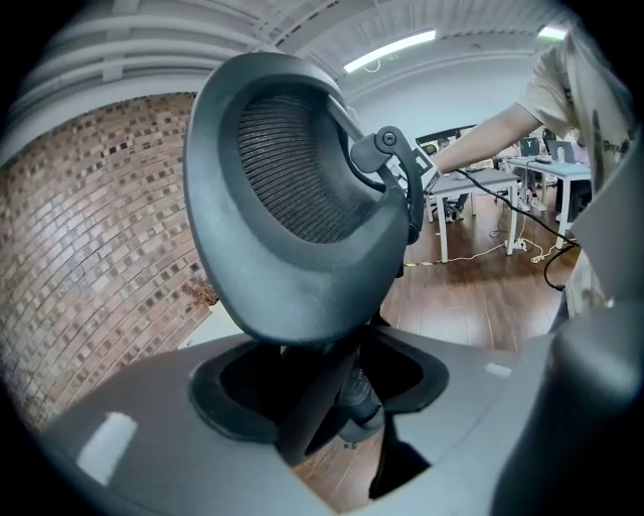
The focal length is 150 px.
distance from camera to the spot at (432,280), in feet?
Answer: about 4.0 feet
Determine whether the spot at (191,285) or the spot at (410,318) is closer to the camera.
Answer: the spot at (191,285)
Depth order question: does the spot at (440,267) come after the spot at (440,247) going away from the camera? (yes/no)
Answer: no
Find the depth of the spot at (455,232). Use feet.
Answer: about 5.2 feet
